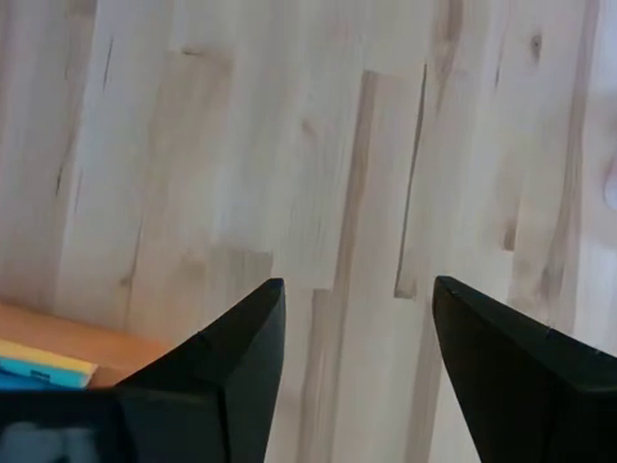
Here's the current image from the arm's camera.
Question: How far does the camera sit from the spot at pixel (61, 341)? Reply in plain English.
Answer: Roughly 25.0 cm.

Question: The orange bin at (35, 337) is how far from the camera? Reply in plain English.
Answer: 24.4 cm or so.

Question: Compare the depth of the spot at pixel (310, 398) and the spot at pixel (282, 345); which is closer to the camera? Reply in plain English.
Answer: I'd say the spot at pixel (282, 345).

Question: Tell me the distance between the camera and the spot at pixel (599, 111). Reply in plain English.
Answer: 31.0 cm, roughly.

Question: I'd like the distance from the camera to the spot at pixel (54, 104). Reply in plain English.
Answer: I'd estimate 27.0 cm.

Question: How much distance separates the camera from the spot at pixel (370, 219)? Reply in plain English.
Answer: Looks like 29.3 cm.

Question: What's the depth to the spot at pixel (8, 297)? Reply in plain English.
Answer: The camera is 27.0 cm from the spot at pixel (8, 297).

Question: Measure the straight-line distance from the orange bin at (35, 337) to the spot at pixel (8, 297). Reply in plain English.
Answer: 4.6 cm

